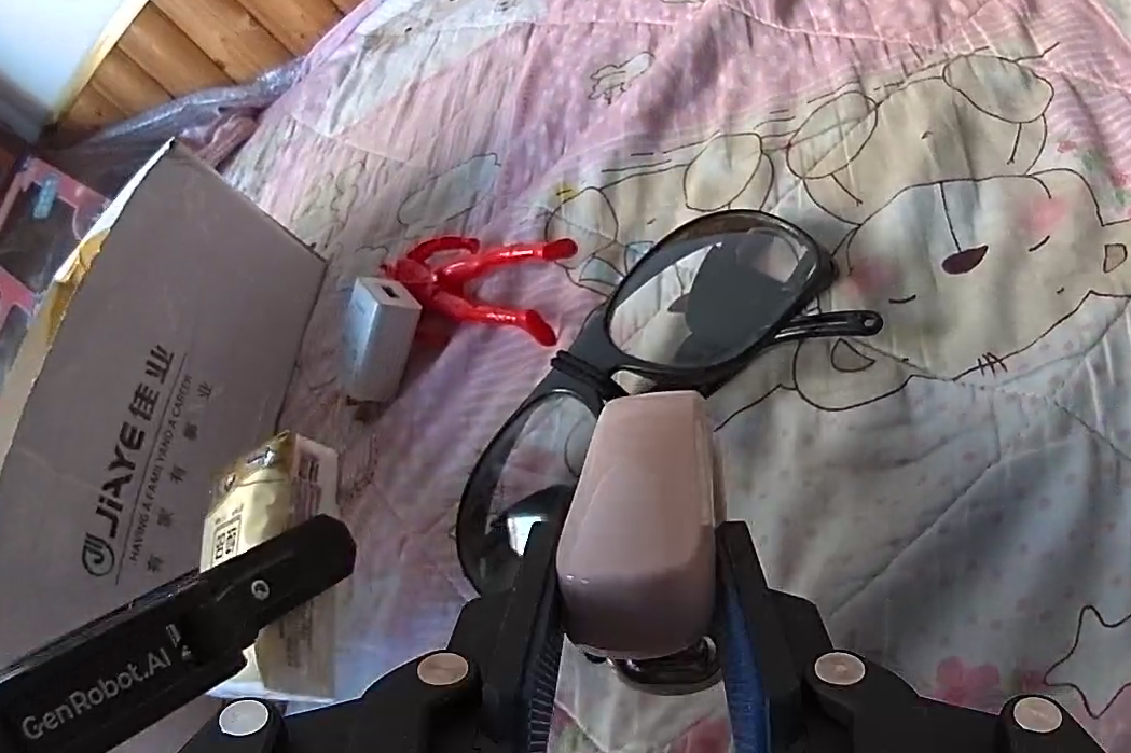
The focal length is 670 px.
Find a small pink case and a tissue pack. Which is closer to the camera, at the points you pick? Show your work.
Small pink case: at (640, 530), depth ≈ 10.6 cm
Tissue pack: at (278, 506), depth ≈ 16.3 cm
Depths: 10.6 < 16.3
Closer: small pink case
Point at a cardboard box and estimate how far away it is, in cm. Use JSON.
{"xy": [143, 399], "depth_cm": 23.4}
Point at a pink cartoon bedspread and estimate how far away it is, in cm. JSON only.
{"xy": [1072, 194], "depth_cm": 15.8}
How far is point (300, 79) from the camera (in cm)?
62.3
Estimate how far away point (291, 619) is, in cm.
15.6
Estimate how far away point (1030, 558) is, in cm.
12.5
